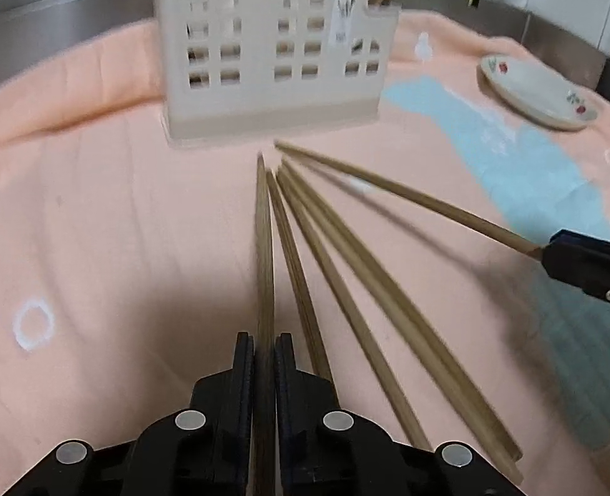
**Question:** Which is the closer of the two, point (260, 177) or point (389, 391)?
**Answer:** point (389, 391)

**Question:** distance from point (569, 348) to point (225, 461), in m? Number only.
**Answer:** 0.216

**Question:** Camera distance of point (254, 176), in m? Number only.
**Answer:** 0.255

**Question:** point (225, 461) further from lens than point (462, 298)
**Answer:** no

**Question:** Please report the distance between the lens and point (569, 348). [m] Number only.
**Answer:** 0.189

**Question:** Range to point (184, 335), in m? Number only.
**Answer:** 0.168

